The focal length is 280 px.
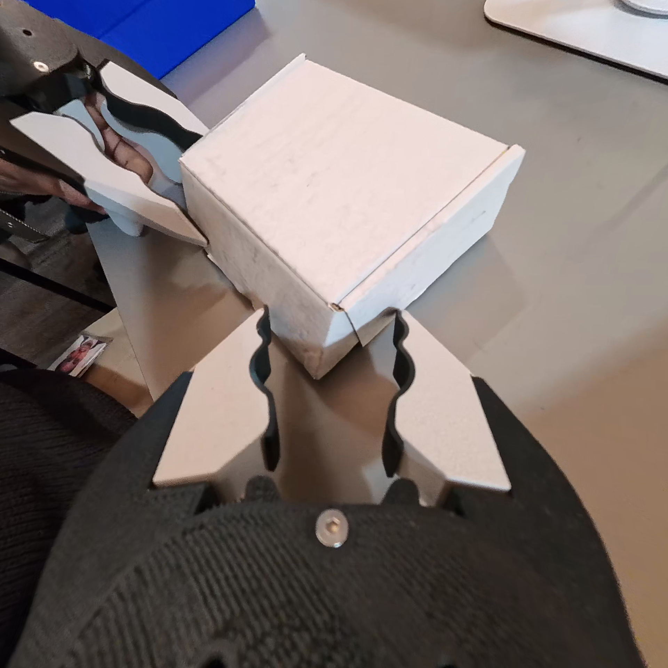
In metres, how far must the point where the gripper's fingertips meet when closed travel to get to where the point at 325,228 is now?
0.043

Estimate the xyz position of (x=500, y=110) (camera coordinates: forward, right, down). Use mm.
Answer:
(199, 118, -158)

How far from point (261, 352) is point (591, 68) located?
0.293 metres

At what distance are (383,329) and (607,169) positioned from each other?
0.163m

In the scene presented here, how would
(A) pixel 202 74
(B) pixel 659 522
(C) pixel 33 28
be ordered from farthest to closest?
(A) pixel 202 74 → (C) pixel 33 28 → (B) pixel 659 522

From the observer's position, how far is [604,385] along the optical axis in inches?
5.10

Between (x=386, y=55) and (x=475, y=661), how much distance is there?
359 mm

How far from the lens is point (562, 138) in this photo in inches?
7.07

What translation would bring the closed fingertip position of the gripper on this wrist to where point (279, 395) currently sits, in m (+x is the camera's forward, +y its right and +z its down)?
(0.010, -0.031, 0.050)

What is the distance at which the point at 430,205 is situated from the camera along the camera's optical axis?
0.119 meters

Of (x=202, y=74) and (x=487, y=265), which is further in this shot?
(x=202, y=74)

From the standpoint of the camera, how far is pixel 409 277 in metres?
0.130

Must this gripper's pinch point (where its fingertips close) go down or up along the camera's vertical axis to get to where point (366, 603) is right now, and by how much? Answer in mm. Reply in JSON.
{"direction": "down", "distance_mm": 54}

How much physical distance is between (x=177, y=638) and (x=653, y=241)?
235 mm

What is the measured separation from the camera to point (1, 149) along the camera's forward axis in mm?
141

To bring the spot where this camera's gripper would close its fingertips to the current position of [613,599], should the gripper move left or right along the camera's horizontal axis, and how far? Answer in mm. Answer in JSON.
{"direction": "right", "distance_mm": 45}

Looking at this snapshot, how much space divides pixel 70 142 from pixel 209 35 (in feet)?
0.963

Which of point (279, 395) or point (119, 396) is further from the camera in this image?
point (119, 396)

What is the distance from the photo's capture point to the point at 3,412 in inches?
8.09

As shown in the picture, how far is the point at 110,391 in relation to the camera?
0.948ft

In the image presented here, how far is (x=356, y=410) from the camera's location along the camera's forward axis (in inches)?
5.93

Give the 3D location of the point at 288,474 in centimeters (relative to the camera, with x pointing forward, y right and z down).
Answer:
(14.7, -2.4, 7.4)

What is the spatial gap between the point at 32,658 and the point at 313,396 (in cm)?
12.3

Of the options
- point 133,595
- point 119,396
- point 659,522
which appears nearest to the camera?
point 133,595

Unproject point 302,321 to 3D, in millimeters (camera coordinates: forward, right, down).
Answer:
(133, -15, -6)

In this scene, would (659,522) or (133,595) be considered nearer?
(133,595)

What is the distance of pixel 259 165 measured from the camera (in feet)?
0.484
